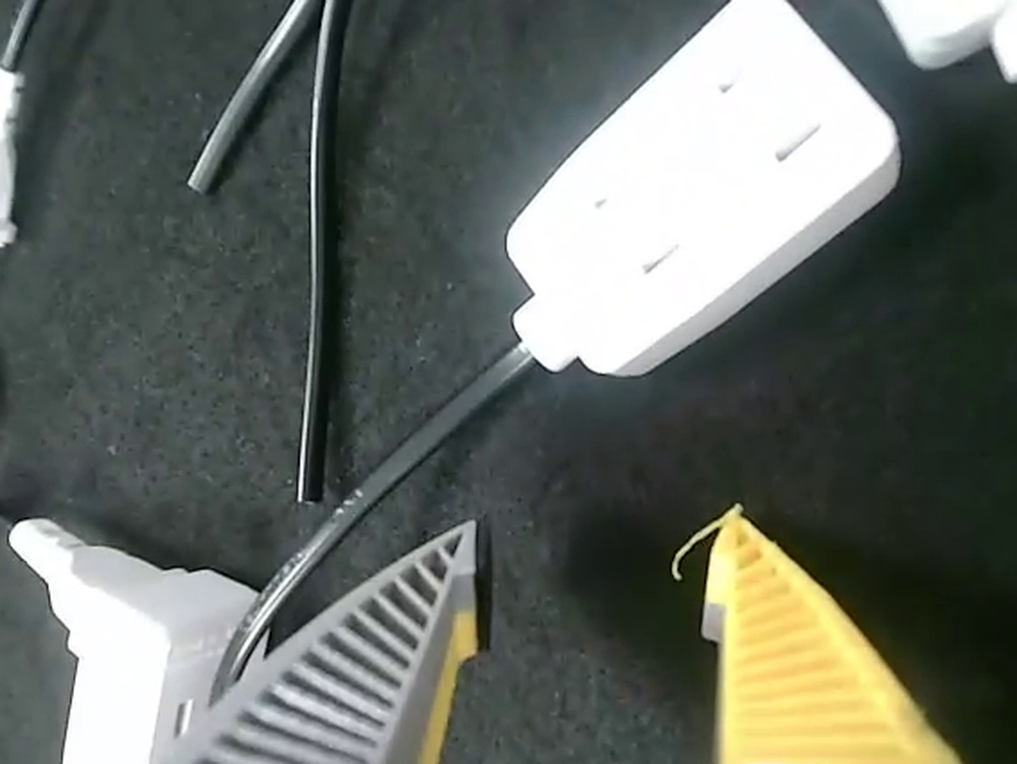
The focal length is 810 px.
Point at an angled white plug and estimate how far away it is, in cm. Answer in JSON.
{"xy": [115, 610], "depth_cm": 18.0}
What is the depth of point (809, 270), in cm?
13.4
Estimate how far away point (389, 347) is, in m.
0.176
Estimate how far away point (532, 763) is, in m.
0.162
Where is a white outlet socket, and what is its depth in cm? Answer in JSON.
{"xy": [708, 198], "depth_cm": 12.3}
